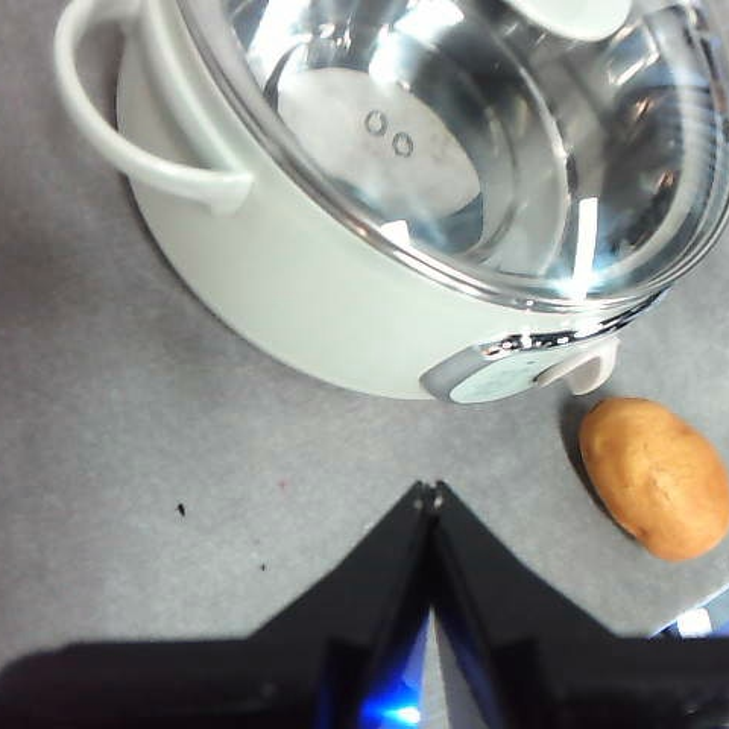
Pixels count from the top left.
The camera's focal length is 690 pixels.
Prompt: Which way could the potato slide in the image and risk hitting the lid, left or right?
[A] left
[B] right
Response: A

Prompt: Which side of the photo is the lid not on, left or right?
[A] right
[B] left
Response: B

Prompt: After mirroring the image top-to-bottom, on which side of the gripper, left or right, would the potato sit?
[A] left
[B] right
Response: B

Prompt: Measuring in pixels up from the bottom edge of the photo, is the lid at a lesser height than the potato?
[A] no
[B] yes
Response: A

